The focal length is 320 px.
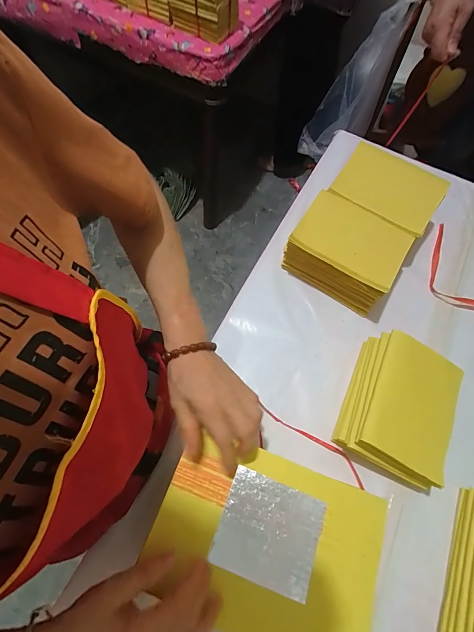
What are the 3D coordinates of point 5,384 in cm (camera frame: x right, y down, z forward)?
(-12.1, 3.6, 16.8)

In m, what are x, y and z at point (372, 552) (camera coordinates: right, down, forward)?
(0.139, 0.241, 0.335)

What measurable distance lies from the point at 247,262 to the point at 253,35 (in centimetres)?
88.8

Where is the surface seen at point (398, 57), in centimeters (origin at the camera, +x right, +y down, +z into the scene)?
(57.1, -91.7, 114.5)

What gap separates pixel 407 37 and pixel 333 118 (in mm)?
311

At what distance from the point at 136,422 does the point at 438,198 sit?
553 mm

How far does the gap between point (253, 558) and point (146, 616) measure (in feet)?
0.372

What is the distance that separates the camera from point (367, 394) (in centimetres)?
43.4

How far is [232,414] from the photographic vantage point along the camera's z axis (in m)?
0.320

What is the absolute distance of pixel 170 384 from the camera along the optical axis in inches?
13.04

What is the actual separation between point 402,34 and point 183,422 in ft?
4.651

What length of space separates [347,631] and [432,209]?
55.0 centimetres

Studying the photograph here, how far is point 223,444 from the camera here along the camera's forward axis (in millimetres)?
317

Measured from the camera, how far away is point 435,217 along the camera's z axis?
0.618 metres

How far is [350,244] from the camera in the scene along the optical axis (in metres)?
0.477

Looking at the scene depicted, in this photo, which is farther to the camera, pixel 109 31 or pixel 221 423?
pixel 109 31

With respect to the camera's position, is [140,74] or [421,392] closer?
[421,392]

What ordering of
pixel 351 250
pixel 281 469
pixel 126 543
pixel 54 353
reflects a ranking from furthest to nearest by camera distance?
pixel 351 250 > pixel 126 543 > pixel 281 469 > pixel 54 353

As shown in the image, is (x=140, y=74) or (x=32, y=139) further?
(x=140, y=74)

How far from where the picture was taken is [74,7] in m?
1.041

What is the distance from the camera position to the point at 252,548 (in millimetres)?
330

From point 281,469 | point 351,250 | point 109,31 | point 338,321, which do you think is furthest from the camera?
point 109,31

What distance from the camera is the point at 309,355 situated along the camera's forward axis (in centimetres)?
49.8
